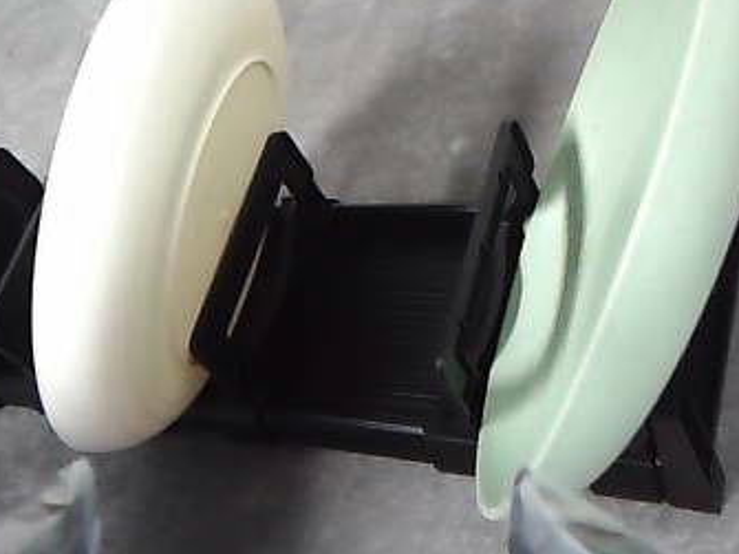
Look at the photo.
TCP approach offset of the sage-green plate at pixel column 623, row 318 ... 78 mm.
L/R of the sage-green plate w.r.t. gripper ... Right.
